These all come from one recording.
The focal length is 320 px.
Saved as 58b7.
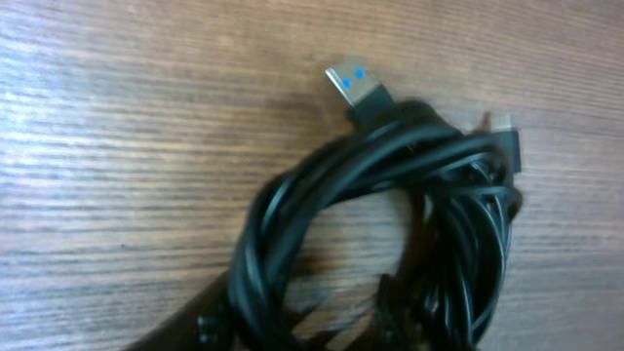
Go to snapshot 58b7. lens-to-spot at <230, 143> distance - 9.5 centimeters.
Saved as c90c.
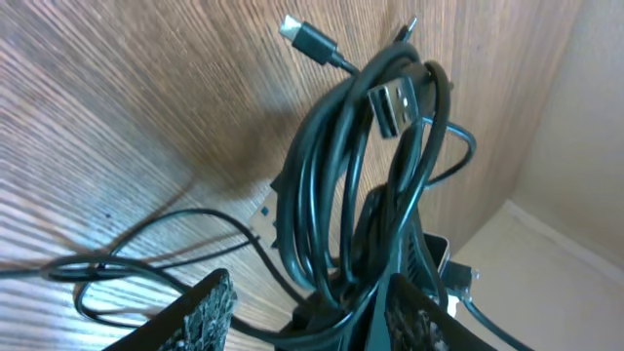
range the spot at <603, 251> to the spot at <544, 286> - 13.4 centimeters.
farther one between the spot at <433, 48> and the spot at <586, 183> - The spot at <586, 183>.
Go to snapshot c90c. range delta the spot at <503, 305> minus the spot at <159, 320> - 61.6 centimeters.
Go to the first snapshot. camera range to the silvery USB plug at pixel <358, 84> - 10.3 centimeters.
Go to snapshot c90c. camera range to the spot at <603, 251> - 65.1 centimeters.
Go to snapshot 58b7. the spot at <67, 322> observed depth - 8.7 centimeters.
